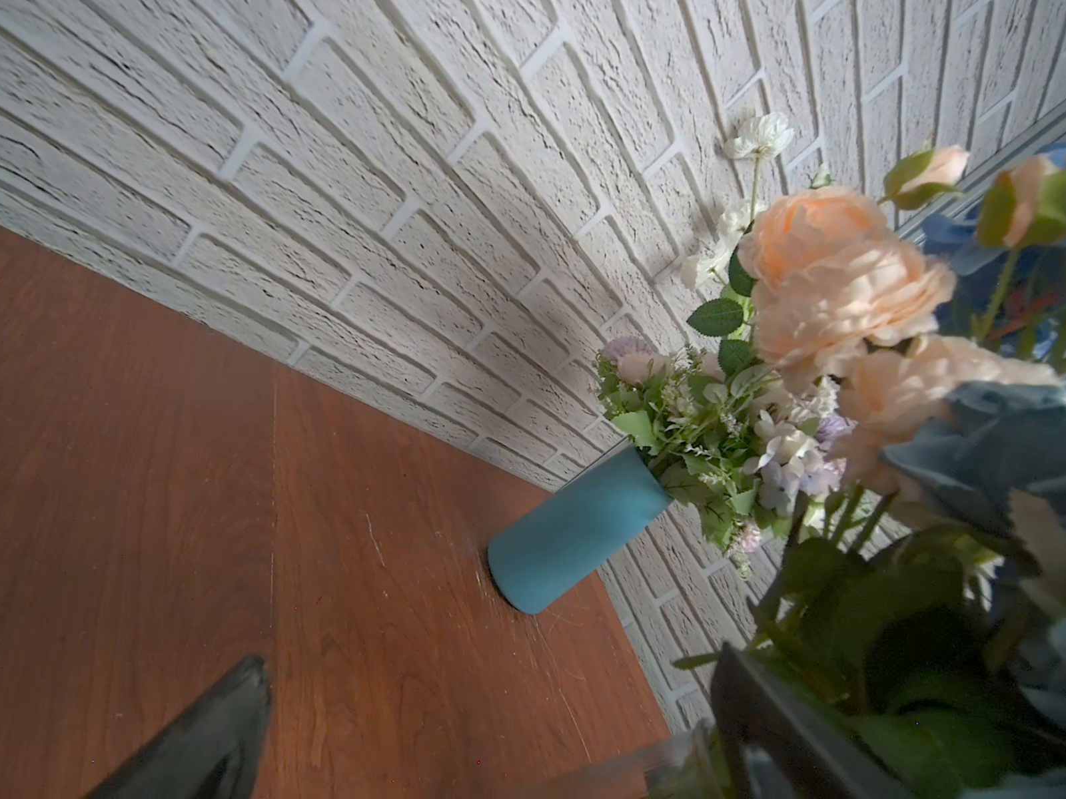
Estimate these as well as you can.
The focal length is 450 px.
In a depth visualization where nearer surfaces are drawn brighter, which would appear brighter, the leaf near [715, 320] or the cream-peach flower near [871, 292]?

the cream-peach flower

If the camera had to face away from the leaf, which way would it rotate, left or right?

left

Should someone behind the camera, looking the same way, grab the cream-peach flower near [871, 292] with their right or left hand to avoid reaching across their body?

right

If you packed items into a bag while scanning the picture left to right, would the blue vase go in after the cream-peach flower near [871, 292]?

no

In standard image coordinates, is the x value of the leaf less than half the image width?

no

